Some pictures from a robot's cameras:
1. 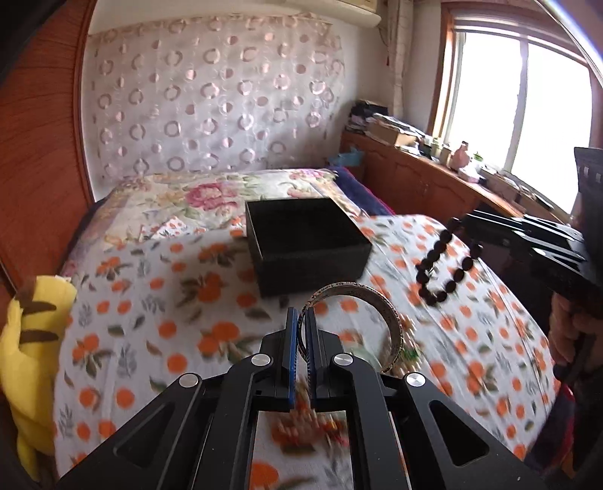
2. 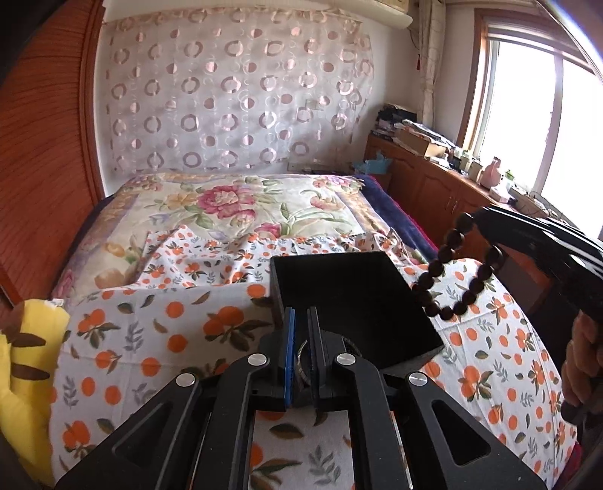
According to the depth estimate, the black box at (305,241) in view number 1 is 34.5 centimeters from the camera.
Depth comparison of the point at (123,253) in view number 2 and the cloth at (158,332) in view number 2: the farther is the point at (123,253) in view number 2.
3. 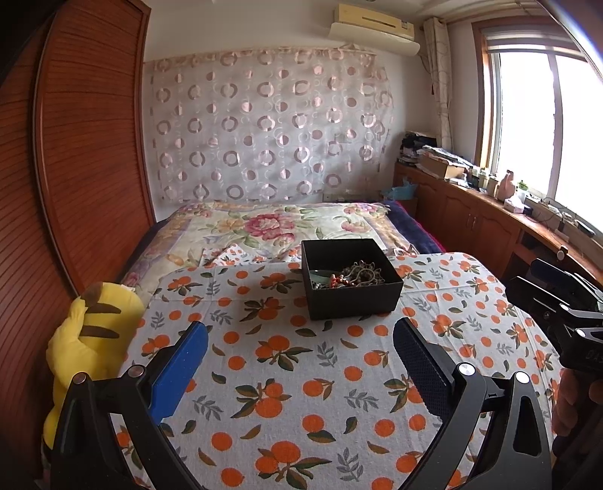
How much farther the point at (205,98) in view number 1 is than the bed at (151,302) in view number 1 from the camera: 124.2 centimeters.
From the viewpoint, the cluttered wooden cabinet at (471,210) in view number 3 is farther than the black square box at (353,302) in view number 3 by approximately 95.3 centimeters.
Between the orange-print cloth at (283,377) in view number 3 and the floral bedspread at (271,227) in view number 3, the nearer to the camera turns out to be the orange-print cloth.
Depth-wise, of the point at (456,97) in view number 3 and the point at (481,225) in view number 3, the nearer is the point at (481,225) in view number 3.
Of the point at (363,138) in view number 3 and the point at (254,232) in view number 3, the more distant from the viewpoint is the point at (363,138) in view number 3.
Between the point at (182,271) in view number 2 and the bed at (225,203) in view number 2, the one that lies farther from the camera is the bed at (225,203) in view number 2.
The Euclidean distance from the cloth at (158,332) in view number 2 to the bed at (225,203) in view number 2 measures 83.7 centimeters.
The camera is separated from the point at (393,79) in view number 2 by 159.2 centimeters.
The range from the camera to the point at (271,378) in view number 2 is 7.3 centimeters.
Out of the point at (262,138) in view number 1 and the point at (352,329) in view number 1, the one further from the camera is the point at (262,138) in view number 1.
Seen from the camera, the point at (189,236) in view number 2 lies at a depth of 73.1 centimeters.
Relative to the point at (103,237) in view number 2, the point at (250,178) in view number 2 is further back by 59.4 centimeters.
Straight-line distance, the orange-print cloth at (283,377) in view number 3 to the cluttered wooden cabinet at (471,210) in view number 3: 162.3 centimeters.
